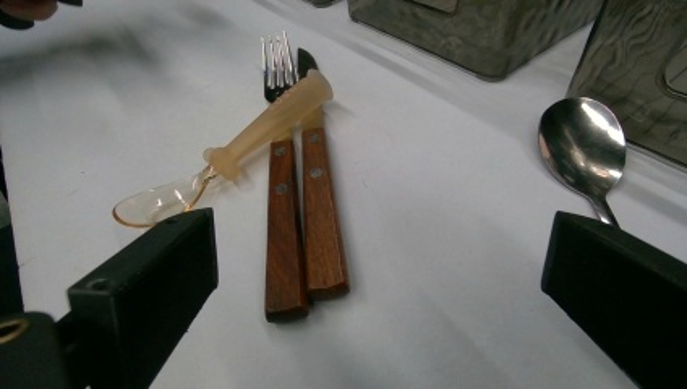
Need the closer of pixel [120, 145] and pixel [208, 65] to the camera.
Pixel [120, 145]
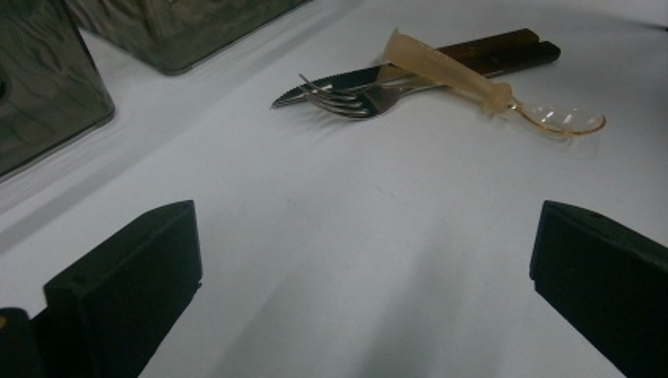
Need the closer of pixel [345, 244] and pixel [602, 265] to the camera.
Pixel [602, 265]
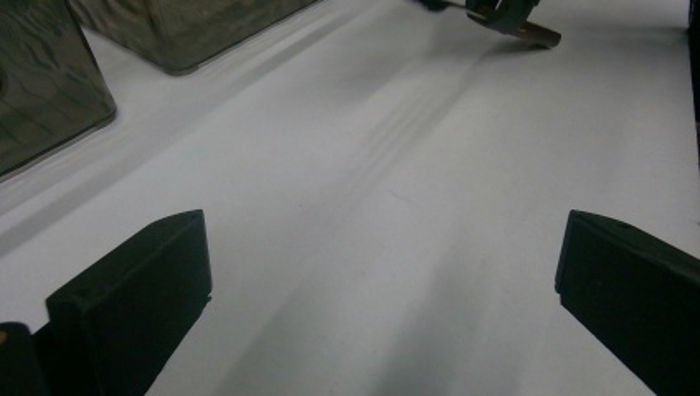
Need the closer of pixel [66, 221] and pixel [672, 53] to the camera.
Pixel [66, 221]
